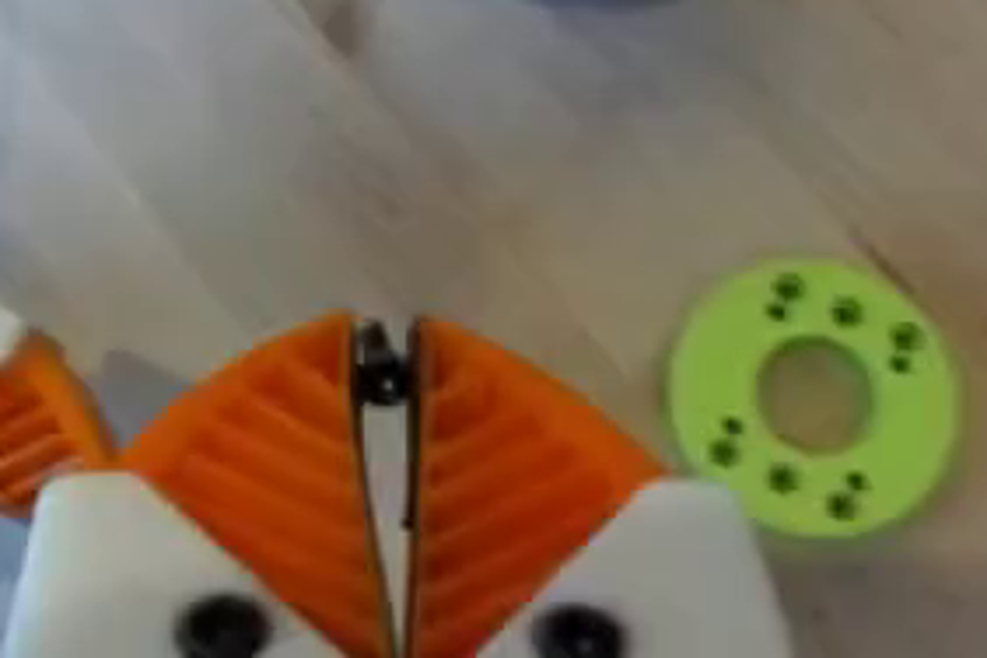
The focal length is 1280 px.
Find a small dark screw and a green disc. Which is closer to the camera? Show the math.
Small dark screw: at (579, 635), depth: about 14.4 cm
Green disc: at (841, 495), depth: about 40.1 cm
Compare the depths: 14.4 < 40.1
Closer: small dark screw
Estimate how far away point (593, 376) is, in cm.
43.6
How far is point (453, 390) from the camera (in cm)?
17.8
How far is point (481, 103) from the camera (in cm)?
45.7
